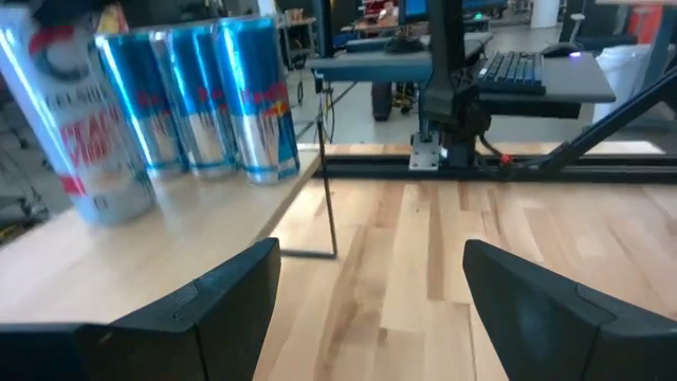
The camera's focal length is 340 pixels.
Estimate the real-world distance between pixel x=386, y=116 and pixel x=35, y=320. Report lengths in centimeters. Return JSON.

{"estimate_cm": 357.9}

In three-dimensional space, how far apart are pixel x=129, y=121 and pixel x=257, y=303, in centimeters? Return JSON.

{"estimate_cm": 30.3}

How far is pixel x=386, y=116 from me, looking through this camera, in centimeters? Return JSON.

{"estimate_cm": 359.7}

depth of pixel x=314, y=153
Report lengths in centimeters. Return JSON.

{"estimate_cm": 36.3}

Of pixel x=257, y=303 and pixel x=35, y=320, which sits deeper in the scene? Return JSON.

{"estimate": "pixel x=35, y=320"}

